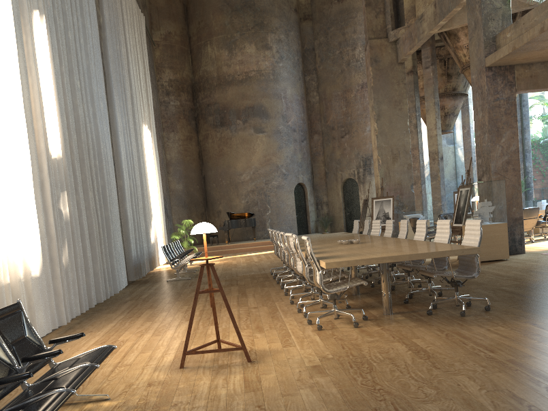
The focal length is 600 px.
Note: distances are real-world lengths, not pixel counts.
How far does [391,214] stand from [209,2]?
13.6m

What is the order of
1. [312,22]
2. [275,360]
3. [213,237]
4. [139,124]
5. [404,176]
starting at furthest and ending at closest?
[312,22], [213,237], [404,176], [139,124], [275,360]

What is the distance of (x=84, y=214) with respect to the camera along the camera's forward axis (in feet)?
32.2

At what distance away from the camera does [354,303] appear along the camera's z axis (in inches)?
318

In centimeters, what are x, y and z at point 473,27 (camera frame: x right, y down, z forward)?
(414, -366, 1303)

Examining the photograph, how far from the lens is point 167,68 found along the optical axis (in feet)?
85.4

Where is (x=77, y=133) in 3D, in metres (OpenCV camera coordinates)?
(-3.28, -1.19, 10.10)

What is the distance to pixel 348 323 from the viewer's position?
21.8 feet

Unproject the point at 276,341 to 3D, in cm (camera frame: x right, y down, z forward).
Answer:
(2, 139, 604)

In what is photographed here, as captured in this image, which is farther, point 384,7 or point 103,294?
point 384,7

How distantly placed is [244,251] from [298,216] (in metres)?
4.29

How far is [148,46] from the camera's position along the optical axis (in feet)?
77.6

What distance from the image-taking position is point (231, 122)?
2586 centimetres

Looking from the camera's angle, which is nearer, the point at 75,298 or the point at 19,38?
the point at 19,38

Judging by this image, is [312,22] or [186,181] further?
[312,22]

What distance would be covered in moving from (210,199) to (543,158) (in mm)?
20750

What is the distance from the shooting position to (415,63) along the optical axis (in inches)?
816

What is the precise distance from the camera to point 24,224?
23.1 feet

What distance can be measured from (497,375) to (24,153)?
5879 millimetres

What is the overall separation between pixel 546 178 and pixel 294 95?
711 inches

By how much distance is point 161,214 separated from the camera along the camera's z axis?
20.1m

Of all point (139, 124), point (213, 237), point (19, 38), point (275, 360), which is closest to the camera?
point (275, 360)

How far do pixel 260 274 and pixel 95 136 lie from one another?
4629 mm
